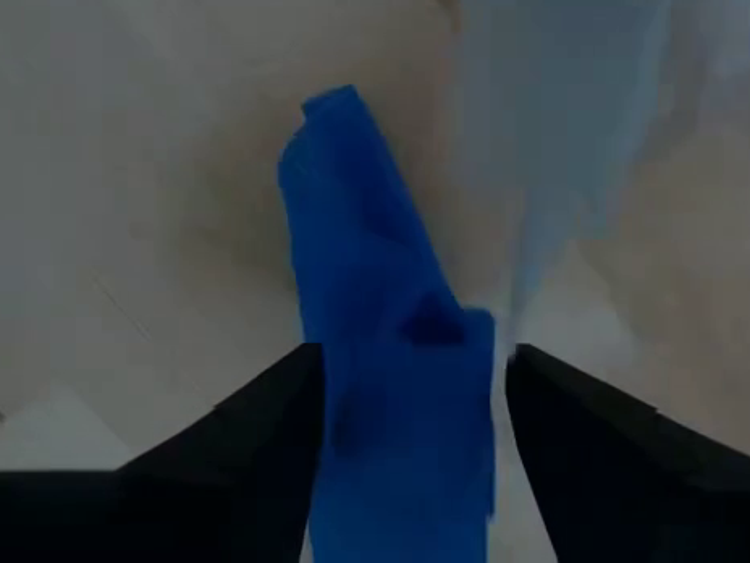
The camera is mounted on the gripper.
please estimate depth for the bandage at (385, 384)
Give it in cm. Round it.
12

